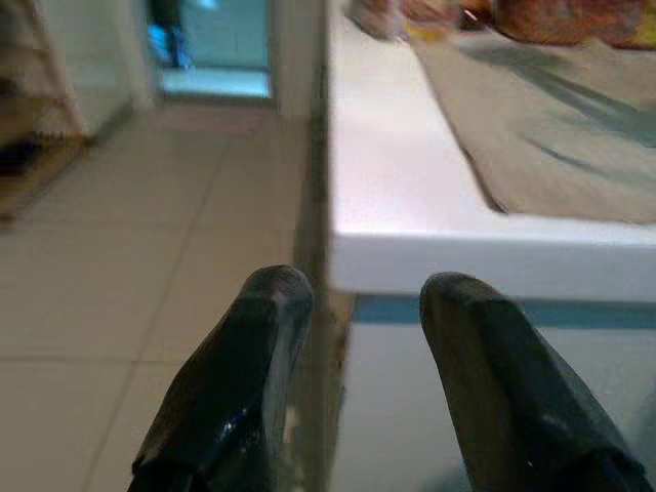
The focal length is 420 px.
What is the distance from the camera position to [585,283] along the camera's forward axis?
0.626 feet

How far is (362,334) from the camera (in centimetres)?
24.1

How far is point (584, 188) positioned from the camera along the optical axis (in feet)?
0.695

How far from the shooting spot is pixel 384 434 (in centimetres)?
31.4

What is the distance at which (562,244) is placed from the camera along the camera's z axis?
17.6 cm

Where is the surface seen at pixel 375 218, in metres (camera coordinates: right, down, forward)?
(0.018, -0.012, 0.183)

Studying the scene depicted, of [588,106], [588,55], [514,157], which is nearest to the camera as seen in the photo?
[514,157]

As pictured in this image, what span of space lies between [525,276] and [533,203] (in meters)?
0.037

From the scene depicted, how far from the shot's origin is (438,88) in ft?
1.055

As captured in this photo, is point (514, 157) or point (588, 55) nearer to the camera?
point (514, 157)

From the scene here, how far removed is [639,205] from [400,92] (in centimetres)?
16.6

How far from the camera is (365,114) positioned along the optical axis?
0.269m

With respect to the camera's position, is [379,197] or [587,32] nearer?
[379,197]

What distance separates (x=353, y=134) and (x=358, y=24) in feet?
0.960

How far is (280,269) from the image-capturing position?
9.9 cm

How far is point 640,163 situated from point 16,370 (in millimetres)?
1155

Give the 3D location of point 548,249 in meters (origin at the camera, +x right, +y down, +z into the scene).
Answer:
(0.091, 0.001, 0.178)

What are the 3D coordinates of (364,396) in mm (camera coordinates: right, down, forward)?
(20, 100, 281)

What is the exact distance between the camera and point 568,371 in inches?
2.52

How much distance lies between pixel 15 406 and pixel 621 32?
119.3 centimetres

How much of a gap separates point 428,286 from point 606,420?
0.048m

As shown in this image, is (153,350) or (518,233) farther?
(153,350)

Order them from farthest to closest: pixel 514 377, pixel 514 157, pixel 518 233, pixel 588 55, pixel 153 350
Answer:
1. pixel 153 350
2. pixel 588 55
3. pixel 514 157
4. pixel 518 233
5. pixel 514 377
